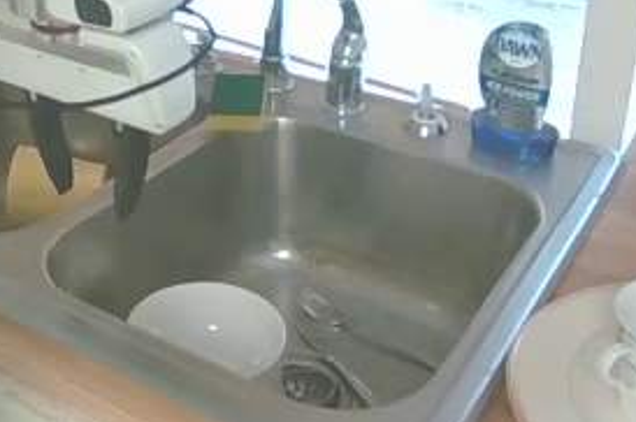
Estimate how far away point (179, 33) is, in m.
0.637
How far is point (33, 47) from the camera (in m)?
0.693
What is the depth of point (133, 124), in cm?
65.0
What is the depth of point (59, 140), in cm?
74.7
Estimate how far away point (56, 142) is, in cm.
74.6
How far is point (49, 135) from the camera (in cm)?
73.7
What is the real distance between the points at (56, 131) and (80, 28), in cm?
14.8
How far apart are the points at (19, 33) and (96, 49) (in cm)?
8.8
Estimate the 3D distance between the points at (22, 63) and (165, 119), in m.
0.146
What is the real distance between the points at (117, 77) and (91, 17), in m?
0.052
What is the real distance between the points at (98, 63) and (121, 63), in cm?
2.5
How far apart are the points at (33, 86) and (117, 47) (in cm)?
12.5
